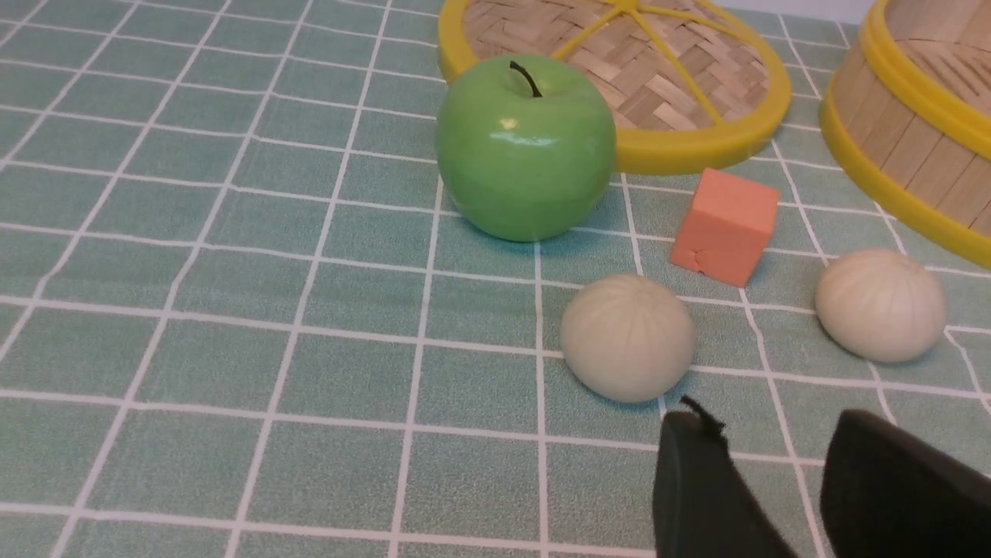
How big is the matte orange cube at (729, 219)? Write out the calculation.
True size: about 4.7 cm
Edges: (708, 276), (745, 179)
Size in pixels = sqrt((745 - 708)^2 + (276 - 179)^2) = 104 px
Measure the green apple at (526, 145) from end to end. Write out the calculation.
True size: about 8.0 cm
Edges: (526, 54), (526, 240)
Size in pixels = 240 - 54 = 186 px
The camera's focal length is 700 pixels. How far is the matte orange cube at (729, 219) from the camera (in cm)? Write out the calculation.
Depth = focal length * true size / size in pixels = 700 * 4.7 / 104 = 31.6 cm
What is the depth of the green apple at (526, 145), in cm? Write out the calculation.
Depth = focal length * true size / size in pixels = 700 * 8.0 / 186 = 30.1 cm
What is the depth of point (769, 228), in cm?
30.3
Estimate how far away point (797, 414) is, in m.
0.279
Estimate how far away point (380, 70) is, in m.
0.409
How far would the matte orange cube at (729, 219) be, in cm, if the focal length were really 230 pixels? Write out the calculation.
Depth = focal length * true size / size in pixels = 230 * 4.7 / 104 = 10.4 cm
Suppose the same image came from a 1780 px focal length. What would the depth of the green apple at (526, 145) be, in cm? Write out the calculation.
Depth = focal length * true size / size in pixels = 1780 * 8.0 / 186 = 76.6 cm
